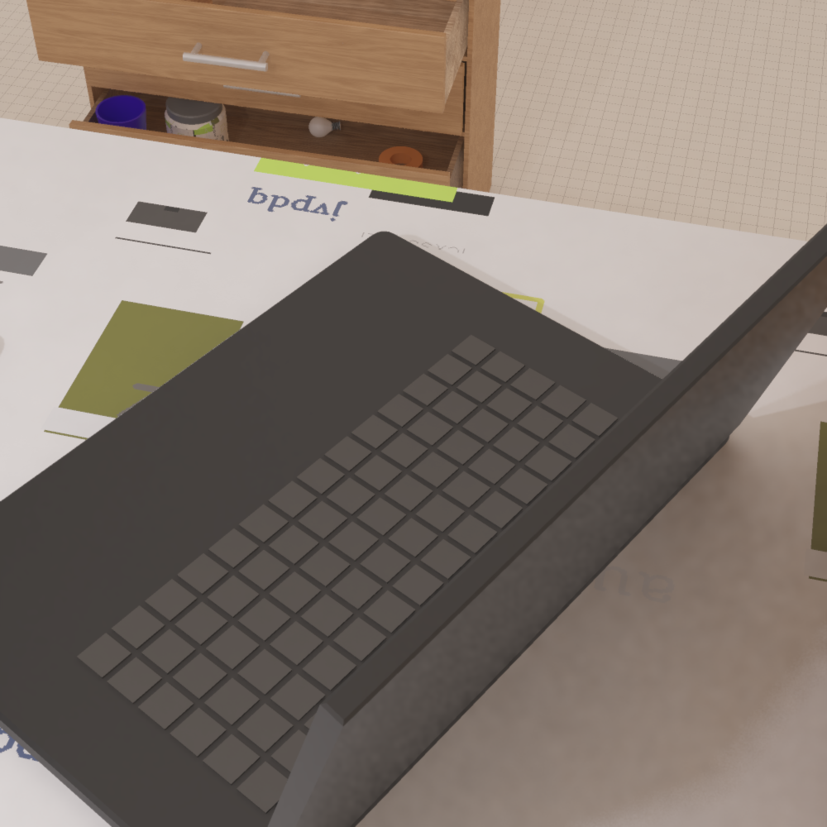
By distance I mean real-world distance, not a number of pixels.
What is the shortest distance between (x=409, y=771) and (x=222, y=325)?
0.285 m

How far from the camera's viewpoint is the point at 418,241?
82.0 cm

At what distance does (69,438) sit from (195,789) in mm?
217

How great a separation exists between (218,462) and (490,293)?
0.181 m

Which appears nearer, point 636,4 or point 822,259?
point 822,259

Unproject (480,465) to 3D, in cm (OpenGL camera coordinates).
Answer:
(3.2, -2.4, -68.3)

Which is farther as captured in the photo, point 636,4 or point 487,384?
point 636,4

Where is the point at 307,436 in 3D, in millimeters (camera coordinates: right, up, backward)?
(-51, -11, -697)

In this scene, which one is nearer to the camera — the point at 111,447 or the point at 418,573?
the point at 418,573

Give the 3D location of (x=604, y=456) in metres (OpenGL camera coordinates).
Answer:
(0.055, -0.013, -0.417)

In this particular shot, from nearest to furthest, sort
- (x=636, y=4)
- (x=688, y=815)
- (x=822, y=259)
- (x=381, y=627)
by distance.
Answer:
(x=822, y=259) → (x=688, y=815) → (x=381, y=627) → (x=636, y=4)

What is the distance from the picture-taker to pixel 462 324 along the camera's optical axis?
75.4 cm

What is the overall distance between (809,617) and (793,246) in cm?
26.2

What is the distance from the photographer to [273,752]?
57.6 centimetres

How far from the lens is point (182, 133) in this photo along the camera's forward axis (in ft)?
6.964

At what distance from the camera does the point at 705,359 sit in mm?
446

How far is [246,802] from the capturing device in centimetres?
56.0

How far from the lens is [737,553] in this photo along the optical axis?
0.663 m

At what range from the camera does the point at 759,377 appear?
60.8cm

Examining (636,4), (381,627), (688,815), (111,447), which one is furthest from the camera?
(636,4)

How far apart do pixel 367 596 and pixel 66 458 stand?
6.55 inches

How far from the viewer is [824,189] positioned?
92.84 inches

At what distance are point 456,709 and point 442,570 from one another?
0.085 meters
